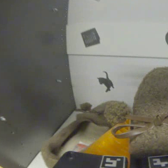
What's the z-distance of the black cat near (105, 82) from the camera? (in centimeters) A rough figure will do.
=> 31
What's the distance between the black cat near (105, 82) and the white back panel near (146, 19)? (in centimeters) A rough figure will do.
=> 18
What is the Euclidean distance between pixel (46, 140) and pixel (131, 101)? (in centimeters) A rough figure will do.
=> 21
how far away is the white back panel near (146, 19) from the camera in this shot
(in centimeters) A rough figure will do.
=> 22
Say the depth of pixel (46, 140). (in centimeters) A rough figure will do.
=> 26
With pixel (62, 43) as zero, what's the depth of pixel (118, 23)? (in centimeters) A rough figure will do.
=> -5
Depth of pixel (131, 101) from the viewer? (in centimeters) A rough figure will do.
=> 31
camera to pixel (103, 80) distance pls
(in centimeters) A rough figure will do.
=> 31
